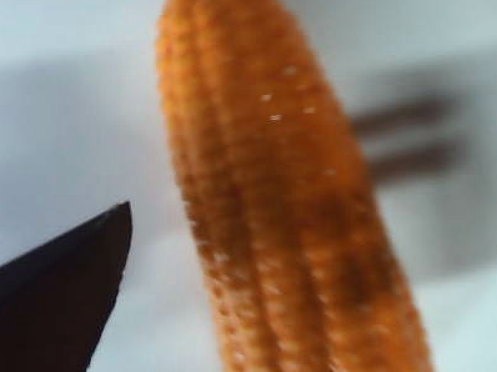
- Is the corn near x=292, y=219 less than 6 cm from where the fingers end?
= yep
